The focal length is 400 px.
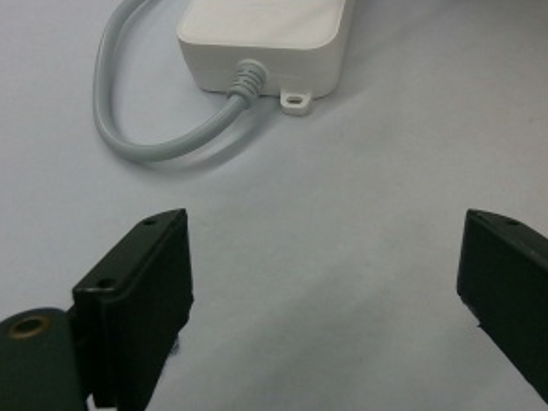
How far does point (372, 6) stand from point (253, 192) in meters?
0.125

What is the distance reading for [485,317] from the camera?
8.5 centimetres

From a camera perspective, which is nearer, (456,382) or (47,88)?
(456,382)

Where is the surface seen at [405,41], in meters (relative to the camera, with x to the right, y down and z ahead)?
(0.064, -0.079, 0.191)

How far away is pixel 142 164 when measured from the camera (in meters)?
0.177

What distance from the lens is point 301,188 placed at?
0.519ft

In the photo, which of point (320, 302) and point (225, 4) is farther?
point (225, 4)

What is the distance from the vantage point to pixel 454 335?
0.401 ft

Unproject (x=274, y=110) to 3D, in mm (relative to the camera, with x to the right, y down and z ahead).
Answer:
(0, -42, 181)

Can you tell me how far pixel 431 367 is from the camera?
0.119 meters

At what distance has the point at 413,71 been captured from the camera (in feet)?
0.592

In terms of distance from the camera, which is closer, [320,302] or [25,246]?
[320,302]

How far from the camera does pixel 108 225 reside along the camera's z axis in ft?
0.537

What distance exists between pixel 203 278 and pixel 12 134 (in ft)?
0.422

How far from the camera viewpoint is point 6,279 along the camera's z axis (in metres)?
0.158

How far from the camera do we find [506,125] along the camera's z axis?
0.158m

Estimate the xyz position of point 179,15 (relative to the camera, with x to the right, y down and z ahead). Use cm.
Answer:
(-5.3, -10.6, 22.9)

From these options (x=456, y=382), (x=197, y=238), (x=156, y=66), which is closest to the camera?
(x=456, y=382)

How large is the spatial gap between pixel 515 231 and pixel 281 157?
4.05 inches

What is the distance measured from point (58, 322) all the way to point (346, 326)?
0.088 metres

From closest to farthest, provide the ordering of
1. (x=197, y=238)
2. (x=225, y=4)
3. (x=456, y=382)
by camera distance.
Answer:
1. (x=456, y=382)
2. (x=197, y=238)
3. (x=225, y=4)

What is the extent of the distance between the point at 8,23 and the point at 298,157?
0.209m
